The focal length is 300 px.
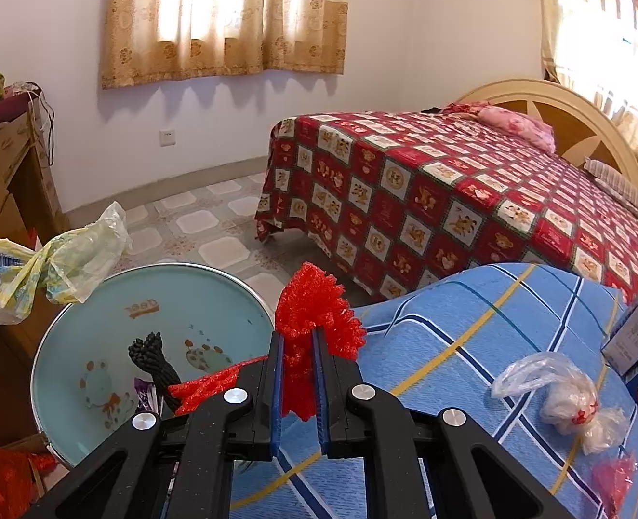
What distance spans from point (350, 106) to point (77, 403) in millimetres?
2485

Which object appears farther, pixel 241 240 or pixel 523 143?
pixel 523 143

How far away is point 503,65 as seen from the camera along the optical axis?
1722mm

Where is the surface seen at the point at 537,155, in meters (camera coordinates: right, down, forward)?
(1.266, -0.594, 1.291)

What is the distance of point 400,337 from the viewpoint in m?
0.231

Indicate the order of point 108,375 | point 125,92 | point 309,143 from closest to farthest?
point 108,375, point 309,143, point 125,92

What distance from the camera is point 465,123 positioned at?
1478mm

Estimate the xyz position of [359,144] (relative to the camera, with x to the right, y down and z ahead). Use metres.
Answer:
(0.112, -0.306, 0.753)

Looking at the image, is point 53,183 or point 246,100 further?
point 246,100

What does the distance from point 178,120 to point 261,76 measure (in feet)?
1.917

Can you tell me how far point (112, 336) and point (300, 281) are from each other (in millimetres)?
271

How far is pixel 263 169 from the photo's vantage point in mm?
1976

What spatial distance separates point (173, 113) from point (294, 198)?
3.131ft

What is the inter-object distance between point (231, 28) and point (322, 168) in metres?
1.120

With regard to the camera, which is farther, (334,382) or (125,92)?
(125,92)

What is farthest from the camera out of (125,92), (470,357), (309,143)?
(125,92)

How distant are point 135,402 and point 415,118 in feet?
4.564

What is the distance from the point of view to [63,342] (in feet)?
0.653

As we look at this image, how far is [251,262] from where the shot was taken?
4.020 feet

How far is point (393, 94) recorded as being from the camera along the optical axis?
242.7cm

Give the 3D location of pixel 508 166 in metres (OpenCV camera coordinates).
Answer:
(0.661, -0.318, 0.841)

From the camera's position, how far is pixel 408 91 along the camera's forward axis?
249.0 centimetres

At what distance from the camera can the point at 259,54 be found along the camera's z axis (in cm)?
137.2
